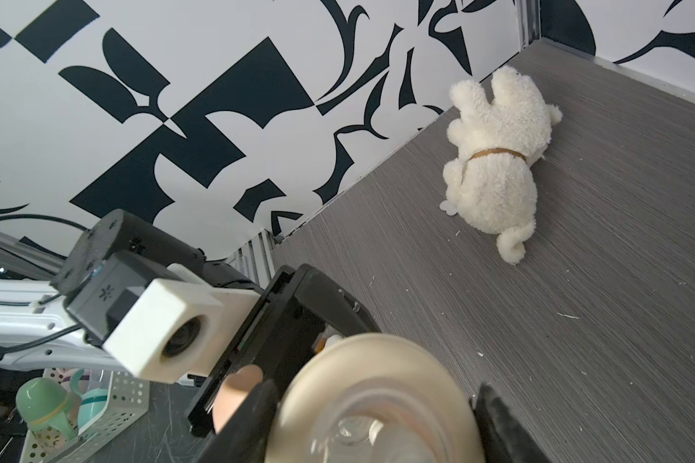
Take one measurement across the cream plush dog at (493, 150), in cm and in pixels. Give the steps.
Physical size ~ 23.1 cm
Opposite edges: (475, 227), (514, 70)
Apparent size = sqrt((514 - 475)**2 + (227 - 70)**2) = 162 px
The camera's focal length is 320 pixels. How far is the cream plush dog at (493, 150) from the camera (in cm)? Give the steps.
Depth = focal length * physical size / apparent size = 320 * 23.1 / 162 = 45.6 cm
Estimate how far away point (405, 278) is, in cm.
51.9
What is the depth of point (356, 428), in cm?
8.0
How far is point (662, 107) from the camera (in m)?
0.469
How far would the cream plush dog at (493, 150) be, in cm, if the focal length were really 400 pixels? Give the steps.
Depth = focal length * physical size / apparent size = 400 * 23.1 / 162 = 57.0 cm
